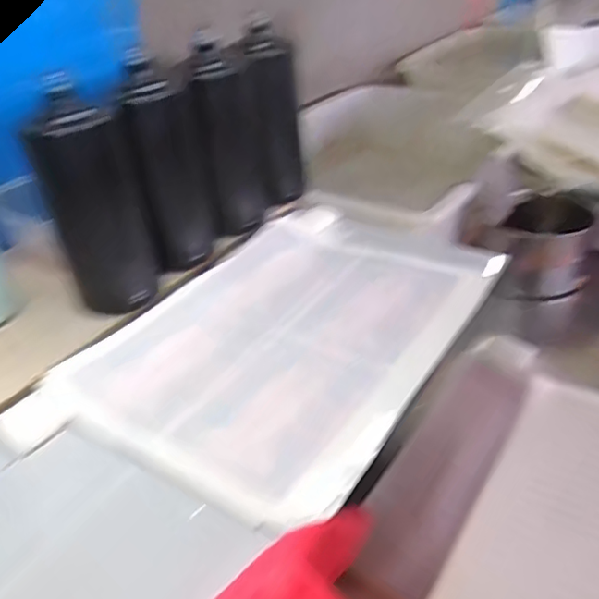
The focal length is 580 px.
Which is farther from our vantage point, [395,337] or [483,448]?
[483,448]

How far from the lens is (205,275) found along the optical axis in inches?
22.14

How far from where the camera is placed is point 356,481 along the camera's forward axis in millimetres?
355

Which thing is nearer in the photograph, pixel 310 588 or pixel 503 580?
pixel 310 588

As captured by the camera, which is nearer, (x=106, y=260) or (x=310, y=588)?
(x=310, y=588)

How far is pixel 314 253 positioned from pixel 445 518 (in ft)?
0.89

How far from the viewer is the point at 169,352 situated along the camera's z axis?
46.7cm

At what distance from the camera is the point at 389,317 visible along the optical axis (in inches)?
18.95

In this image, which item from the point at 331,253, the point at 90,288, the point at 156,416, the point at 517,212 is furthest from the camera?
the point at 517,212

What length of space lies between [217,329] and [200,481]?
6.20 inches

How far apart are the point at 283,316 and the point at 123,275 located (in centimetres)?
14.8

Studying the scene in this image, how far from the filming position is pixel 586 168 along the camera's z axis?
71.4cm

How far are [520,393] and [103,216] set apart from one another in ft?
1.39

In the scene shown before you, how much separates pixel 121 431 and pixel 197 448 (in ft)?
0.19

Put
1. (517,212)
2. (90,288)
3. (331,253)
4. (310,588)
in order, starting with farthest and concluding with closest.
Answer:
(517,212) → (331,253) → (90,288) → (310,588)

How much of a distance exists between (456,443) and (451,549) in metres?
0.09

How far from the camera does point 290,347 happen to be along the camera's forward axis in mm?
465

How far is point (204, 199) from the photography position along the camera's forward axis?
57.5 cm

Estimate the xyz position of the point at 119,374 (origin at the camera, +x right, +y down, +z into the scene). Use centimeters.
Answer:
(-13.8, 5.8, 44.4)

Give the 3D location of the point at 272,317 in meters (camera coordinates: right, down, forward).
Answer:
(-0.023, 0.016, 0.496)

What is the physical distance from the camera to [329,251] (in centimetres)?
57.7

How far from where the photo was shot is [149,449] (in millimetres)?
381

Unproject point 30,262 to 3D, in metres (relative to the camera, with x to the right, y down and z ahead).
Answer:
(-0.268, -0.037, 0.574)
